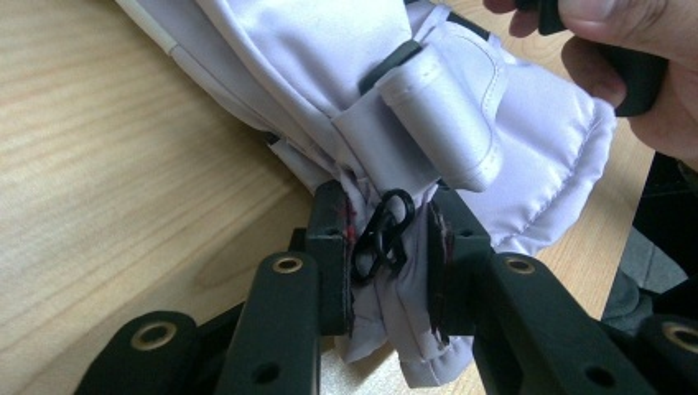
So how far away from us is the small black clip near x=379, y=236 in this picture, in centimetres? 9.1 centimetres.
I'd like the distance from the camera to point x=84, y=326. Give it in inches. 3.4 inches.
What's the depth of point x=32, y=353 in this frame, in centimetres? 8.0 centimetres.
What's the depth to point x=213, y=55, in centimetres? 10.6 centimetres.
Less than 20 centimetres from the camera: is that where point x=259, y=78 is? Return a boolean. True
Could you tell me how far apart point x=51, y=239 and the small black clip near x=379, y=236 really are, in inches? 3.3 inches.
